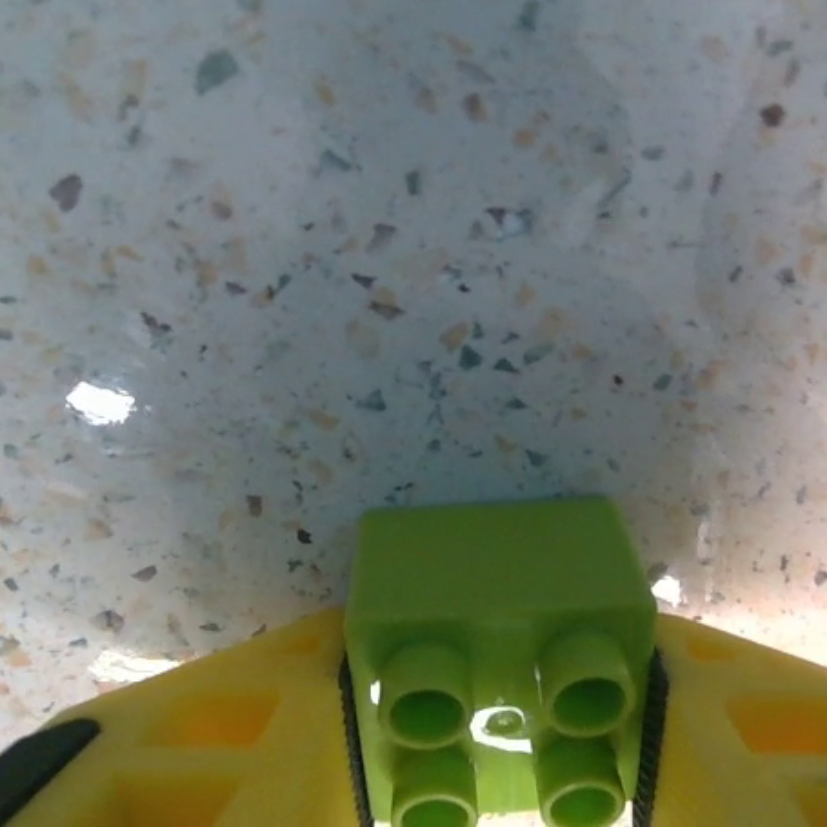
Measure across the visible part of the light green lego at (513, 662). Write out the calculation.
True size ~ 3.1 cm
Edge pixels: (349, 662), (647, 662)
Size in pixels = 647 - 349 = 298 px
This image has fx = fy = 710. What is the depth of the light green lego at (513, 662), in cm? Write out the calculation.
Depth = focal length * true size / size in pixels = 710 * 3.1 / 298 = 7.4 cm
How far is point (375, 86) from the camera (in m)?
0.066
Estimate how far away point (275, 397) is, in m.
0.078
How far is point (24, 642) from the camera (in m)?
0.089
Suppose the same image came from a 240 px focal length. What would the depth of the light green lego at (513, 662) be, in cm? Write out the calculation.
Depth = focal length * true size / size in pixels = 240 * 3.1 / 298 = 2.5 cm
